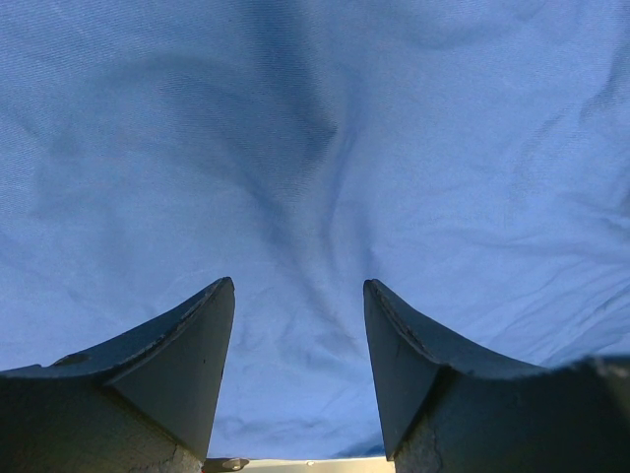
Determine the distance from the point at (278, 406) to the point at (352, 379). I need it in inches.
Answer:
They're about 2.9 inches apart.
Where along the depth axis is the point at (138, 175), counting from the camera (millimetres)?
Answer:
I'd say 168 millimetres.
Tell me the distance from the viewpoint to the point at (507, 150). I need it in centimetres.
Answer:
The point at (507, 150) sits about 19.4 centimetres away.
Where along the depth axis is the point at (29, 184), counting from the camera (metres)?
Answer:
0.162 metres.
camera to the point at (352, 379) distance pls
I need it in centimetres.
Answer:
Approximately 34.2 centimetres.
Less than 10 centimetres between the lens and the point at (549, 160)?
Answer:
no
